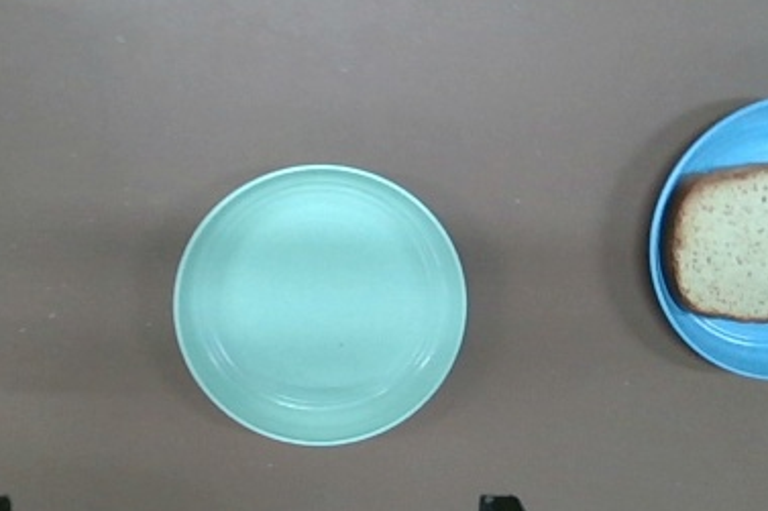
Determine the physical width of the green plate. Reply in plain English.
19.9 centimetres
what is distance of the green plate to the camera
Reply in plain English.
Depth: 55.5 centimetres.
